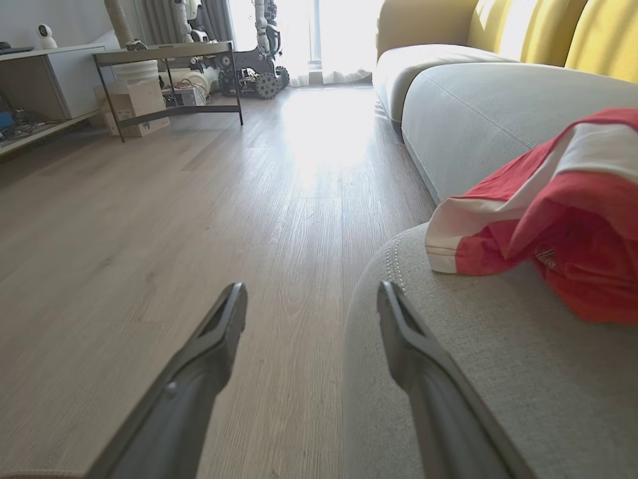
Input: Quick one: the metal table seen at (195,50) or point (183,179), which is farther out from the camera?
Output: metal table seen at (195,50)
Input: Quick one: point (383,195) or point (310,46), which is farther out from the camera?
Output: point (310,46)
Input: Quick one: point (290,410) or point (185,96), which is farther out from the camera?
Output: point (185,96)
